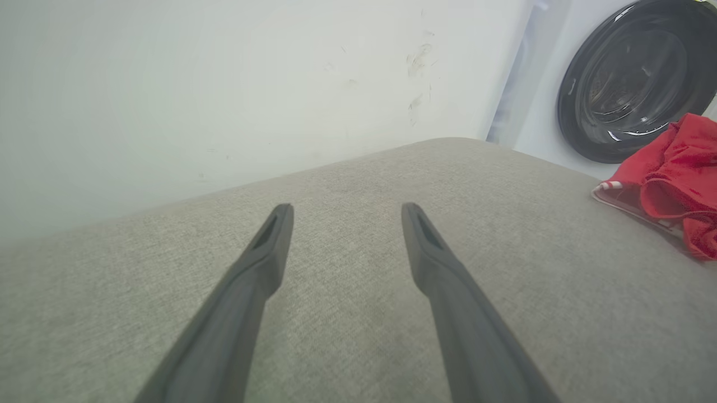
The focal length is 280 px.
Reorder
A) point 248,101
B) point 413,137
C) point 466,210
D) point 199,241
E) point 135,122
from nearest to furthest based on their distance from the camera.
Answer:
point 199,241
point 466,210
point 135,122
point 248,101
point 413,137

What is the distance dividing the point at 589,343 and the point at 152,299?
224 mm

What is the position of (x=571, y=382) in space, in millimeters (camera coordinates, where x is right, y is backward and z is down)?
(96, -117, 86)

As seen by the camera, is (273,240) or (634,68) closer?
(273,240)

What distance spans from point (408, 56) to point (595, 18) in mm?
543

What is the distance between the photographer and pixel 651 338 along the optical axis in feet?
0.47

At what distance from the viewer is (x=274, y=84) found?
0.41 meters

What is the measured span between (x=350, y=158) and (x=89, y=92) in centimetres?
40.9

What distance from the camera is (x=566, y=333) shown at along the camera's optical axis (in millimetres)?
140

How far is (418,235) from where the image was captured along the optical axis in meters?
0.09

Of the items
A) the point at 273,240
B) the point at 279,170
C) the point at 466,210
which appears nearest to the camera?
the point at 273,240

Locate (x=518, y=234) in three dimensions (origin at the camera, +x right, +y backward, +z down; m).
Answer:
(0.130, -0.219, 0.035)

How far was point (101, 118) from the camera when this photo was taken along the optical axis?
29.1 centimetres

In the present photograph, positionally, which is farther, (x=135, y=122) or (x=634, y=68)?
(x=634, y=68)

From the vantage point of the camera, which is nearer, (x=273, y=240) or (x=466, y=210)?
(x=273, y=240)

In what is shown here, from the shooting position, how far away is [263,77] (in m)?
0.40

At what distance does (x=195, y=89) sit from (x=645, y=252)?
1.631 feet

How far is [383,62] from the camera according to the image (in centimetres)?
53.7

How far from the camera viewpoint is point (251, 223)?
0.20 m

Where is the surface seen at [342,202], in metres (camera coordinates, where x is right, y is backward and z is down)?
(-0.012, -0.241, 0.010)

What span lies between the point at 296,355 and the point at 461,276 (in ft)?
0.28

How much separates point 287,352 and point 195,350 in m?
0.08

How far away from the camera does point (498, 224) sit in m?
0.23
